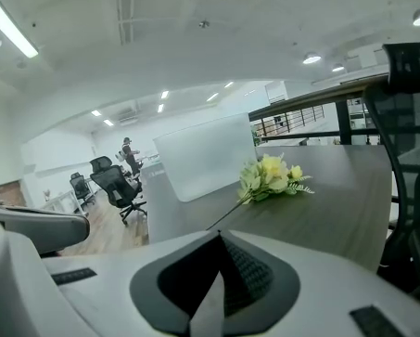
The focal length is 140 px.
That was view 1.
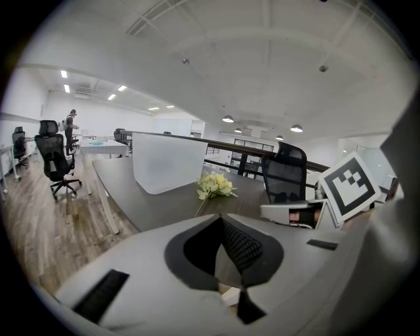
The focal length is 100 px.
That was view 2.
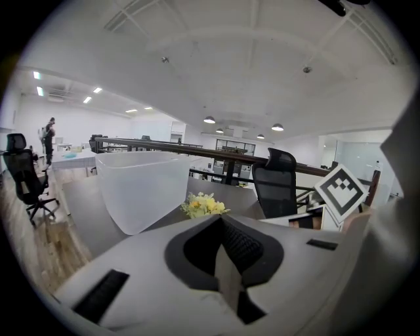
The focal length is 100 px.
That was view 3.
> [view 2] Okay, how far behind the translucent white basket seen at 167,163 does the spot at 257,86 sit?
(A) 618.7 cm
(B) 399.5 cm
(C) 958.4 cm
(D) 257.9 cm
D
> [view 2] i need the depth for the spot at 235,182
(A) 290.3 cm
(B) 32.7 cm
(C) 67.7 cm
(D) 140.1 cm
C
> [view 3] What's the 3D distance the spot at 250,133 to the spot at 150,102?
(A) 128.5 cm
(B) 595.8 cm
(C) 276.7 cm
B
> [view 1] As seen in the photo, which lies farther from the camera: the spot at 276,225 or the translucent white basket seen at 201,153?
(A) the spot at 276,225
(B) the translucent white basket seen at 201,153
B
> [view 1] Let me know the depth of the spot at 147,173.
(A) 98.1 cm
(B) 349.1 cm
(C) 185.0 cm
C
